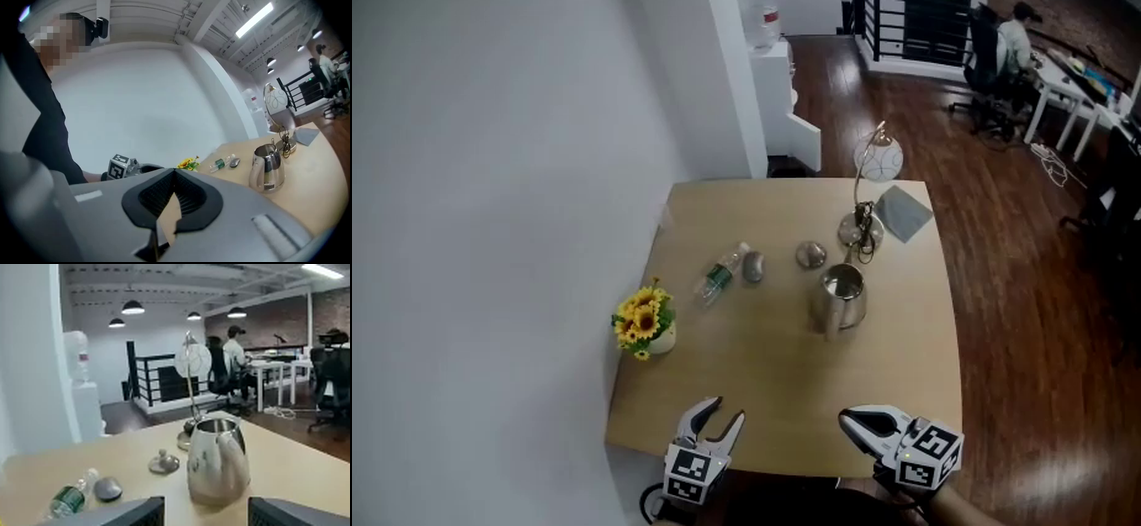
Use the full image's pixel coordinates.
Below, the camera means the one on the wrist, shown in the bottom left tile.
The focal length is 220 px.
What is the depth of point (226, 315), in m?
5.401
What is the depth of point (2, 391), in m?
0.766
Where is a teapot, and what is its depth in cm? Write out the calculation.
Location: (215, 464)
Opposite edges: (187, 460), (248, 460)
Size in the image = 248 - 187 = 61 px
Actual size ≈ 13.7 cm
Depth = focal length × actual size / size in the image = 220 × 13.7 / 61 = 49.4 cm
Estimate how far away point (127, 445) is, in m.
0.800
